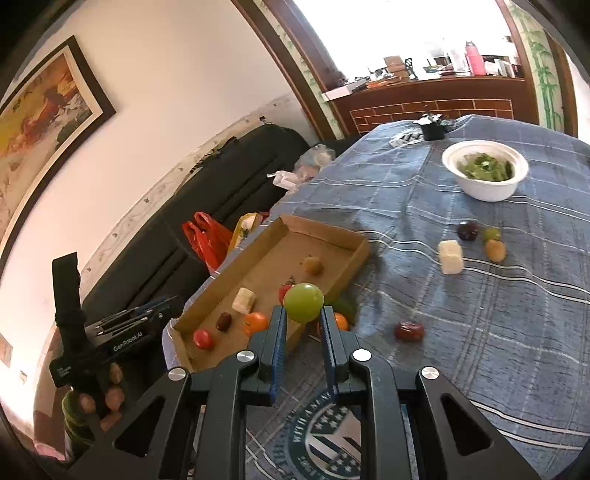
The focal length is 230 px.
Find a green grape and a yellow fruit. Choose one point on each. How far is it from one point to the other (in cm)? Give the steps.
Green grape: at (303, 302), depth: about 12.2 cm
Yellow fruit: at (495, 250), depth: about 19.2 cm
Offset across the image: about 22.5 cm
Depth offset = 19.2 - 12.2 = 7.0 cm
Total distance = sqrt(offset across the image^2 + depth offset^2) = sqrt(22.5^2 + 7.0^2) = 23.6 cm
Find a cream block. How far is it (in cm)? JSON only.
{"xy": [450, 256], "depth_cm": 21.1}
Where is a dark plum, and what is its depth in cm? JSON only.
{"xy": [467, 230], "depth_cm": 22.9}
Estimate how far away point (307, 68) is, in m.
1.23
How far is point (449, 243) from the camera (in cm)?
22.0
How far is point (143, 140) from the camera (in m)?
1.03
